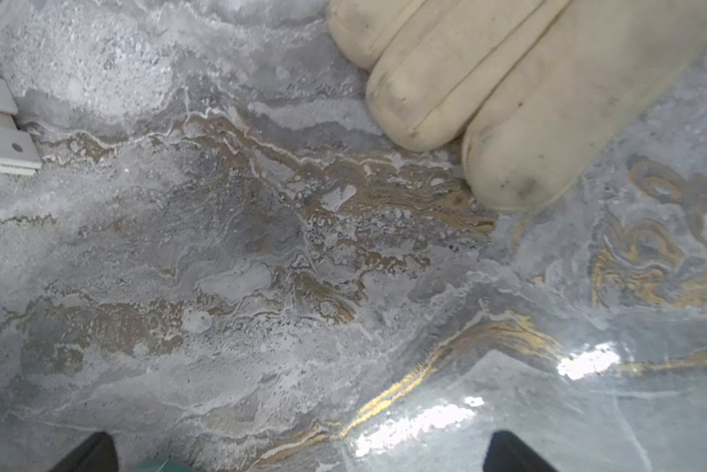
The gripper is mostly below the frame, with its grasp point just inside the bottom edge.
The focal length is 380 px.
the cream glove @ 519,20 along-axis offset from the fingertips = 9 cm
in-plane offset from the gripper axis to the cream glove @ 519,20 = 7 cm right; 9 cm up
